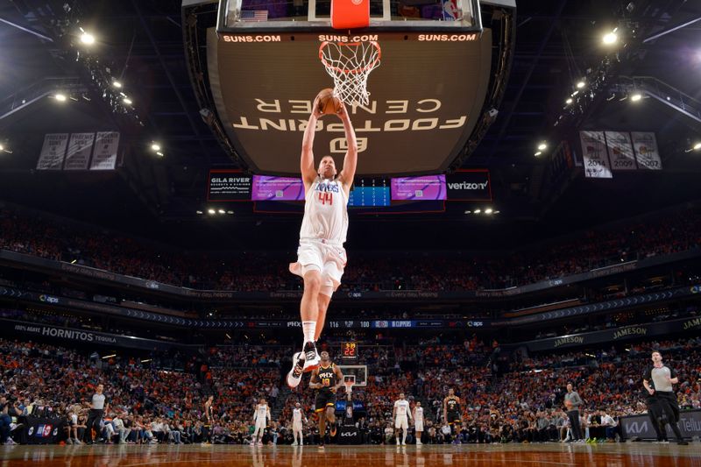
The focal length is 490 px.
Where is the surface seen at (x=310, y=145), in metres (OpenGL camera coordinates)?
(-0.45, 1.00, -5.54)

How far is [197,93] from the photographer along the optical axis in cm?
963

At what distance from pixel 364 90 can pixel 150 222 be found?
28098 mm

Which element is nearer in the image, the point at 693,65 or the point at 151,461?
the point at 151,461

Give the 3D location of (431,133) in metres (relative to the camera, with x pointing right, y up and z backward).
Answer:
(1.64, 2.02, -9.96)

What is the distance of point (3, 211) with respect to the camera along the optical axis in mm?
29281

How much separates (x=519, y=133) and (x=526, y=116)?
5.00 feet

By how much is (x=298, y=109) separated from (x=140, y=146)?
59.6 ft

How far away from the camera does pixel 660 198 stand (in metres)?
29.8

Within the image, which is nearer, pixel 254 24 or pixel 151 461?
pixel 151 461

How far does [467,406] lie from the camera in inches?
1040

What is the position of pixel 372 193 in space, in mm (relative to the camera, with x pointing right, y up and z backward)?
(1170, 2110, -25750)

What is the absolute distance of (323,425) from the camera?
1162 cm

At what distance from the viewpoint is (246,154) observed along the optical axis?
10453 millimetres

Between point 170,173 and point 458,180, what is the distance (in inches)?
678

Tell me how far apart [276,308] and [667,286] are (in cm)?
2552

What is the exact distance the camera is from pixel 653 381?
31.8ft

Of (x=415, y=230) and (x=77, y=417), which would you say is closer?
(x=77, y=417)

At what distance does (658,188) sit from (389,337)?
1885 cm

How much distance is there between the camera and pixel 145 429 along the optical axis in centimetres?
1903

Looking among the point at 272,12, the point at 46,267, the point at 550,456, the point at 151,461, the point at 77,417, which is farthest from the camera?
the point at 46,267

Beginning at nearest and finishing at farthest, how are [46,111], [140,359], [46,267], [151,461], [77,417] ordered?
1. [151,461]
2. [77,417]
3. [46,111]
4. [46,267]
5. [140,359]

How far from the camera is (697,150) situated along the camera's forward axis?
23156 millimetres
